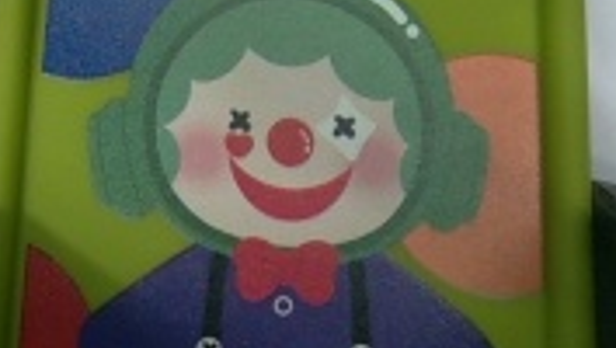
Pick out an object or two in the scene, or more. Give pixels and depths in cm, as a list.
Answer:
- green case [297, 88]: 8.3 cm

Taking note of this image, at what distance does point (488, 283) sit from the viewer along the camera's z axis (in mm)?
84

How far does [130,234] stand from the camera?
80mm

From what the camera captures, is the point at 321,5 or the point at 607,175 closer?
the point at 321,5

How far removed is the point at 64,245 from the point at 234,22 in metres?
0.031

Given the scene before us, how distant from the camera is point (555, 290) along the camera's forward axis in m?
0.084

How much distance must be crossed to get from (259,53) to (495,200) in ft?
0.099

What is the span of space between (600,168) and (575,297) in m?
0.039

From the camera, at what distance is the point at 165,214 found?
0.081 metres

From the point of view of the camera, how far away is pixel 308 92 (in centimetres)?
8.4

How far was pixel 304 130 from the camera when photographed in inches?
3.27

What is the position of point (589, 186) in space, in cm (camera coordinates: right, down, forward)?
(3.0, 0.1, 8.7)

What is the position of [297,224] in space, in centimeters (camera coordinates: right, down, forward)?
(-0.1, 0.5, 8.2)

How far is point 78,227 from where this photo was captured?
8.0 centimetres

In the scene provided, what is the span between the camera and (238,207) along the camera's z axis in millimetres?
82

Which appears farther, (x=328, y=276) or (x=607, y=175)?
(x=607, y=175)
